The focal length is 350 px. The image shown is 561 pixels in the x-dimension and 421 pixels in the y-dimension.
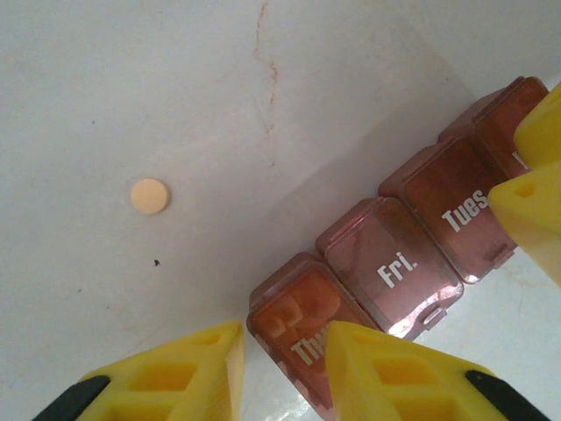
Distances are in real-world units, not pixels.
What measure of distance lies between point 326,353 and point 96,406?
5.6cm

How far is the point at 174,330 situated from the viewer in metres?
0.116

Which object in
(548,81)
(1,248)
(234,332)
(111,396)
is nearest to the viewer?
(111,396)

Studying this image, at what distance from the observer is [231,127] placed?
11.5cm

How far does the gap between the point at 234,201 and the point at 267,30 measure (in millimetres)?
59

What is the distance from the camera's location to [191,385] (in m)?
0.060

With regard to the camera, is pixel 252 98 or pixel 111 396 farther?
pixel 252 98

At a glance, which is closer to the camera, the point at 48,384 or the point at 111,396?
the point at 111,396

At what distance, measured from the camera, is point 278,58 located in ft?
0.382

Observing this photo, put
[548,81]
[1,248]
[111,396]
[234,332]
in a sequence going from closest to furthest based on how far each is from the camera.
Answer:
[111,396] → [234,332] → [1,248] → [548,81]

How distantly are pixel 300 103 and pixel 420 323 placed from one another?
0.262 feet

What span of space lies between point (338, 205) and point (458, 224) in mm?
38

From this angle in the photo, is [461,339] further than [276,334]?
Yes

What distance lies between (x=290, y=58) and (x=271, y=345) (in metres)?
0.092

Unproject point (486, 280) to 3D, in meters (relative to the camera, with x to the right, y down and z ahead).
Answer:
(0.078, 0.027, 0.129)

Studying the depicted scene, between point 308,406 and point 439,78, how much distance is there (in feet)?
0.417

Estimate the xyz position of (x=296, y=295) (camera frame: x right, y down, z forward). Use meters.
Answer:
(0.004, 0.023, 0.095)

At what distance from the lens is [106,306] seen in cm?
11.3

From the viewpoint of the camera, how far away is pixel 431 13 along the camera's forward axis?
0.122 metres

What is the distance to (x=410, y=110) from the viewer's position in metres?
0.123

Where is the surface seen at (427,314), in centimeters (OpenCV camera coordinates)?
(4.4, 3.1, 10.2)

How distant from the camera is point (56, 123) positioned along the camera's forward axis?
10.9 cm

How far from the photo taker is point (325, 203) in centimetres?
12.0
